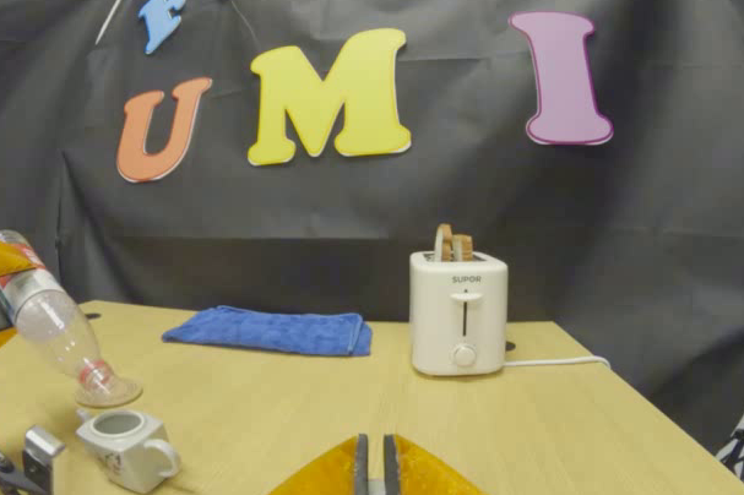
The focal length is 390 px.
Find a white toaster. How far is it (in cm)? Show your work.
Pixel: (457, 288)
Opposite edges: (409, 313), (505, 313)
Span in pixels = 505 - 409 = 96 px
True span ≈ 12.3 cm
Distance = focal length * true span / span in pixels = 390 * 12.3 / 96 = 50.0 cm
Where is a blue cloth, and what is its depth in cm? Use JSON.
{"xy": [299, 333], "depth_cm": 64.0}
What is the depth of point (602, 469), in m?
0.245
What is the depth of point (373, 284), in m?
0.743
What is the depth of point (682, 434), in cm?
26.4
